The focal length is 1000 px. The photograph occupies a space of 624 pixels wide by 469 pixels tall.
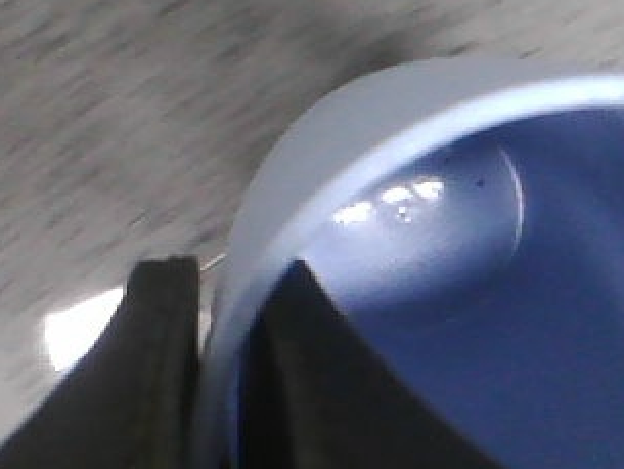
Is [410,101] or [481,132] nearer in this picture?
[410,101]

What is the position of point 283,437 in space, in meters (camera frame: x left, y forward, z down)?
(0.003, 0.089, 0.017)

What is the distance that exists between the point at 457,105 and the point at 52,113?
0.117 metres

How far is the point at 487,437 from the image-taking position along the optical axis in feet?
0.575

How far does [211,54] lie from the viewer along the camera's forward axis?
0.204 metres

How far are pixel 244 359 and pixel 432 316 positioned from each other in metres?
0.094

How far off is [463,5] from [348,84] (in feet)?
0.110

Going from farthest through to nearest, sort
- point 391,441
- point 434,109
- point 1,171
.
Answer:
point 1,171 → point 434,109 → point 391,441

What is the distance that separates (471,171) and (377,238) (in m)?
0.023

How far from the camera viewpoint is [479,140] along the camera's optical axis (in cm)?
20.0

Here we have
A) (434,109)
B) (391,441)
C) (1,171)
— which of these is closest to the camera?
(391,441)

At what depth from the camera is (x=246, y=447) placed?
0.110 m

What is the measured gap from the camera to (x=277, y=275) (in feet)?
0.343

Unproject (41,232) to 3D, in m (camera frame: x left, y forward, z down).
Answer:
(0.054, 0.200, 0.000)

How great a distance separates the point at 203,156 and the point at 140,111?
16mm

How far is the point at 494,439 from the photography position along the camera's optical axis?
0.175 metres

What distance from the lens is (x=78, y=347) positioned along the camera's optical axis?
0.675 feet

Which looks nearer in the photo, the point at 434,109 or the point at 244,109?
the point at 434,109

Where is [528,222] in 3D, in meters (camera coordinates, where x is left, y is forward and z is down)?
(-0.041, 0.199, -0.003)

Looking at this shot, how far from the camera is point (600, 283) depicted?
6.95 inches

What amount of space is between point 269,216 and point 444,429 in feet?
0.129

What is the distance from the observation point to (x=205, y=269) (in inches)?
8.23
